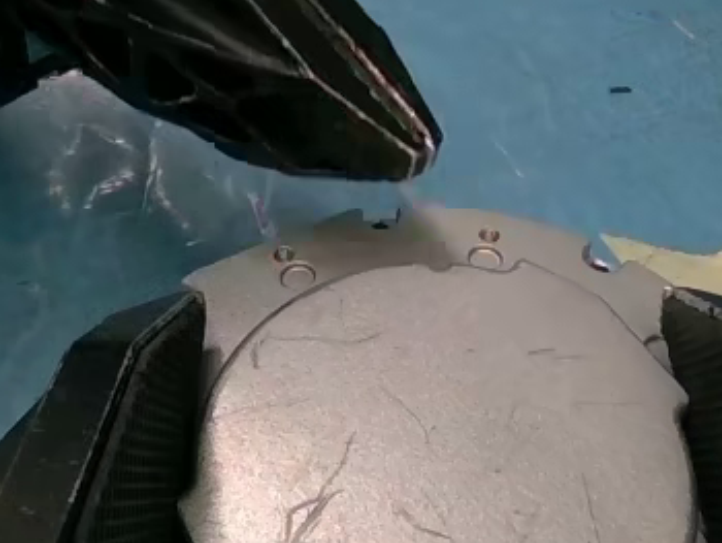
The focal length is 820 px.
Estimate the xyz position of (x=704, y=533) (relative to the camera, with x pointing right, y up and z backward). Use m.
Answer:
(0.036, -0.028, -0.088)

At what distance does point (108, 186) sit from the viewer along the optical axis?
0.189 meters

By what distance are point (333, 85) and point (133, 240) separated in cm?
8.9

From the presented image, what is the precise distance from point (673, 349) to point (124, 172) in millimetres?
135

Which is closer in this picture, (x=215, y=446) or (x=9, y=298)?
(x=215, y=446)

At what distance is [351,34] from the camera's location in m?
0.109

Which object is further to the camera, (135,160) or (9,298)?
(135,160)

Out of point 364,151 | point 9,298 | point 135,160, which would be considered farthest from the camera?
point 135,160

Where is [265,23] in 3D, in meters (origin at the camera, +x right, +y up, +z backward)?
(-0.013, 0.033, -0.106)

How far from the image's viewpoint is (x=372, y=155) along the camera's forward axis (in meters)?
0.108

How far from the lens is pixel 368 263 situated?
0.113m

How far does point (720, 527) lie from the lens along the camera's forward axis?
0.281 feet

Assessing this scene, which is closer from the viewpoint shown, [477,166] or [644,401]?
[644,401]

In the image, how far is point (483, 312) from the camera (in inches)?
3.94

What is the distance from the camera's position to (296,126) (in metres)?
0.112

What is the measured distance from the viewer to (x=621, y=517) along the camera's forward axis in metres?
0.081

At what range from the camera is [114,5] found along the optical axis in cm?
11.1

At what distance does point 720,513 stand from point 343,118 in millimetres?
63

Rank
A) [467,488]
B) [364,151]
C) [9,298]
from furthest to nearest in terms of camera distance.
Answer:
1. [9,298]
2. [364,151]
3. [467,488]

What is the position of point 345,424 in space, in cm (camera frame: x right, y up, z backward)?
(-0.2, -1.6, -8.8)

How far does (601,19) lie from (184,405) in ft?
0.660

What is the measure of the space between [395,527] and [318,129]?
54mm
